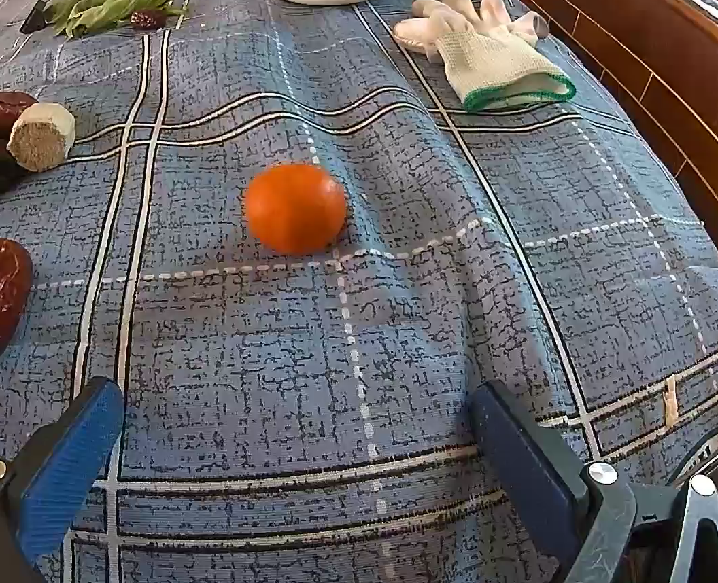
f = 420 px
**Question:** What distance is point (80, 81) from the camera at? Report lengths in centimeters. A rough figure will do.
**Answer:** 19

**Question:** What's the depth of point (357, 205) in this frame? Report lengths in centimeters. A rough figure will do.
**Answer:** 15

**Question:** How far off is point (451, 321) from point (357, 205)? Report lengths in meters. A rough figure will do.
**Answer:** 0.06

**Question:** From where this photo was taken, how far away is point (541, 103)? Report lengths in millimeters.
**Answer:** 200

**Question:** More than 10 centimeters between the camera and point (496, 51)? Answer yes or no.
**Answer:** Yes

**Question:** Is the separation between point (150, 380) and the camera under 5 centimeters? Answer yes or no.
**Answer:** No

